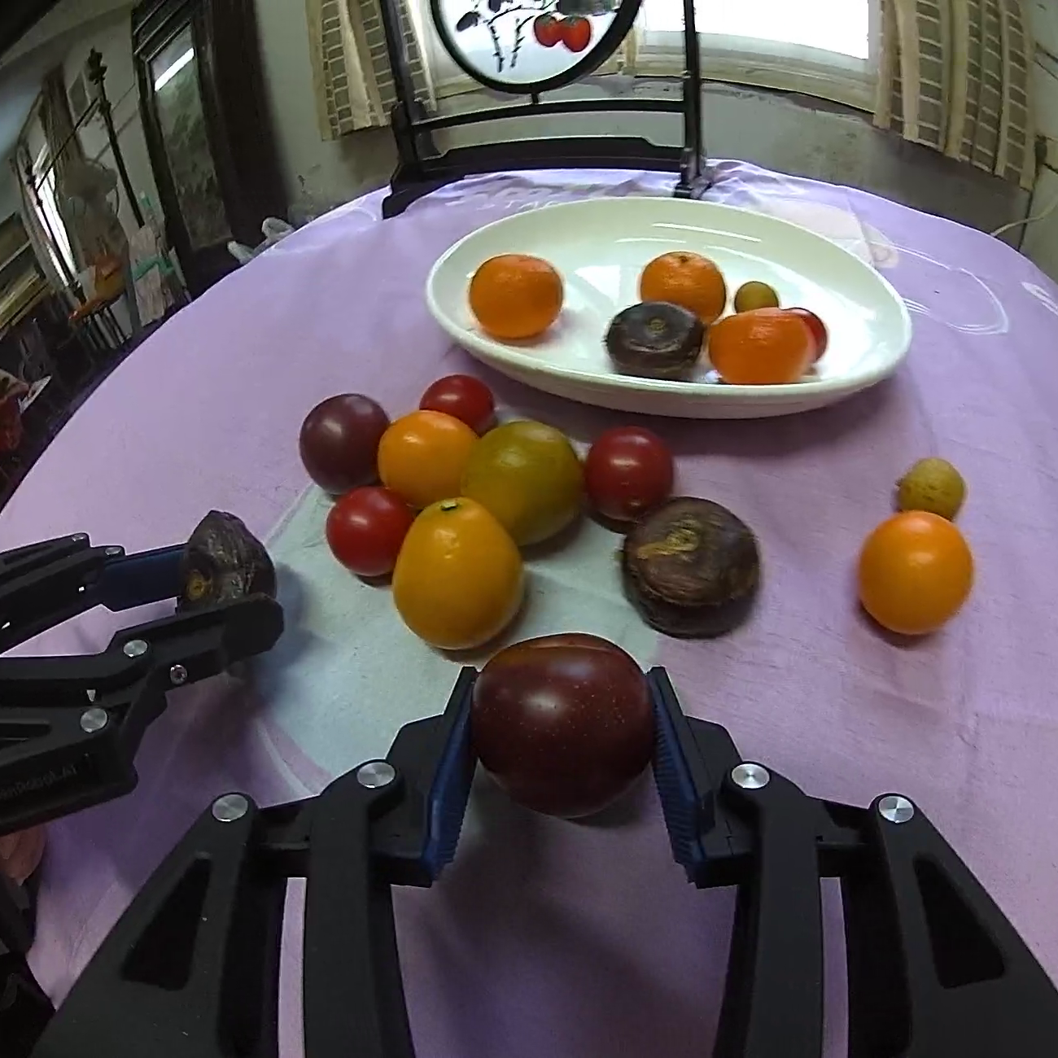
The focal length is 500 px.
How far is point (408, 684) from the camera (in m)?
0.139
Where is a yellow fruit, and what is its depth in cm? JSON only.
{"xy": [456, 574], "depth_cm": 12.3}
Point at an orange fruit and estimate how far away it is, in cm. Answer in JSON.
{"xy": [915, 570], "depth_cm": 11.5}
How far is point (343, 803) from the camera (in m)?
0.067
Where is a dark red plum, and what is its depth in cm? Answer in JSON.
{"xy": [562, 719], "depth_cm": 9.0}
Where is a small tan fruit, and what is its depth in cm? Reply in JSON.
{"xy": [930, 486], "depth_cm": 14.3}
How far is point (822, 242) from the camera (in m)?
0.248
